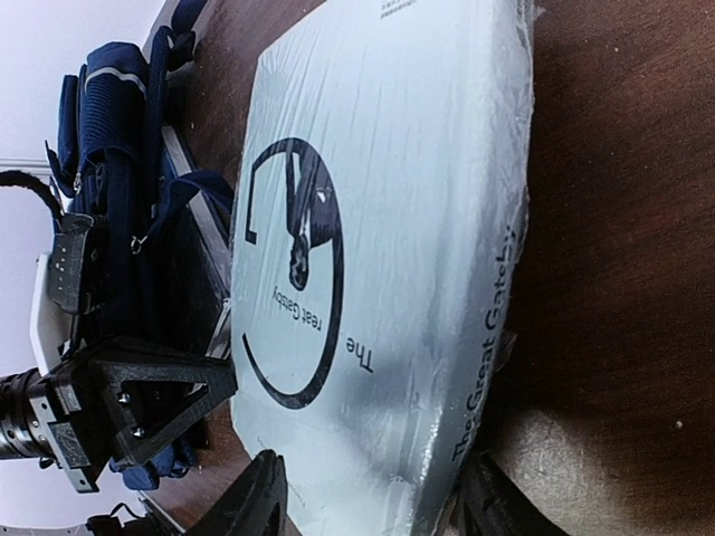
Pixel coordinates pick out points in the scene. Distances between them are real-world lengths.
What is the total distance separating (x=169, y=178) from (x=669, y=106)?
296 mm

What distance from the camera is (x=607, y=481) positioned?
0.086 meters

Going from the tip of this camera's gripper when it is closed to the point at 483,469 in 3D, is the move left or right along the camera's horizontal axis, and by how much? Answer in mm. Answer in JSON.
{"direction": "right", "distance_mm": 26}

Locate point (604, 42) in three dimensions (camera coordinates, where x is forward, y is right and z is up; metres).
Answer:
(0.083, 0.072, 0.066)

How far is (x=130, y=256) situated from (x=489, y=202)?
0.812 ft

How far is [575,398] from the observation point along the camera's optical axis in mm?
96

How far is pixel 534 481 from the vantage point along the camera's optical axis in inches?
4.05

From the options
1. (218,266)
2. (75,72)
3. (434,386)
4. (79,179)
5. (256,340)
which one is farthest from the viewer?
(75,72)

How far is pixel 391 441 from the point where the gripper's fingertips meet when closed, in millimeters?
13

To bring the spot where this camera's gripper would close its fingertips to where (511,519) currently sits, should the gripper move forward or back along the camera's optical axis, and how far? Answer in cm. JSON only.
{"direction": "back", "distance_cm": 3.6}

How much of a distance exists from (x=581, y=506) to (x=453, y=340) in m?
0.083

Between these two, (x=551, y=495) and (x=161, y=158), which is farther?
(x=161, y=158)

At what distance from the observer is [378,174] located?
0.311 ft

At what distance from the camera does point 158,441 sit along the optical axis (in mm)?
167

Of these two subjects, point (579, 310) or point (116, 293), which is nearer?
point (579, 310)

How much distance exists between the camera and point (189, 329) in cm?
23.5

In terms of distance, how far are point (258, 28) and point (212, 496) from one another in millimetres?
391

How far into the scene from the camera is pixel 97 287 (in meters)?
0.171

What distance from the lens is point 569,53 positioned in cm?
9.1

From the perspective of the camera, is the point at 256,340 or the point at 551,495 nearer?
the point at 551,495

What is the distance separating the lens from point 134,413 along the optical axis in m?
0.162

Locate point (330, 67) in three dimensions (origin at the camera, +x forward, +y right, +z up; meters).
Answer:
(0.116, -0.011, 0.067)

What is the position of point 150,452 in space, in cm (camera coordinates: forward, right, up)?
(16.4, -11.4, -10.0)

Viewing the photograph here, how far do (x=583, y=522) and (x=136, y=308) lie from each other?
10.99 inches

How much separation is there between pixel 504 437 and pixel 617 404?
40mm

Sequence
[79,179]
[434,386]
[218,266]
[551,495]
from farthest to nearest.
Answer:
[79,179], [218,266], [551,495], [434,386]

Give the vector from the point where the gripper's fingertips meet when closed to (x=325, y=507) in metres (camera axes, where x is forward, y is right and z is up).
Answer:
(0.023, -0.015, -0.031)
